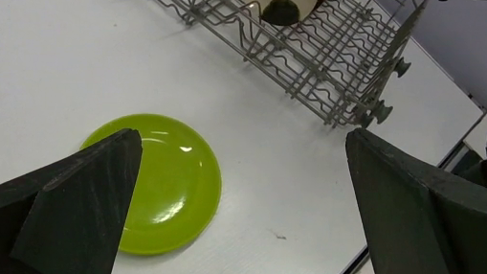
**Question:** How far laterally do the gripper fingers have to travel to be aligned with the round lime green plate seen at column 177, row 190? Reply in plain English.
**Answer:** I'd say 7.9 centimeters to the left.

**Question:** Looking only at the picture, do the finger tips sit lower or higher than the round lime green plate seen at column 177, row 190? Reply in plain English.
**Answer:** The finger tips are higher in the picture.

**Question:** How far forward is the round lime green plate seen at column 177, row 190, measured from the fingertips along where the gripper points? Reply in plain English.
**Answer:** Roughly 8.6 centimeters ahead of the tips.

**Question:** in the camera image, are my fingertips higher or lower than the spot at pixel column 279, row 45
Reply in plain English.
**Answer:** The fingertips are lower in the camera image.

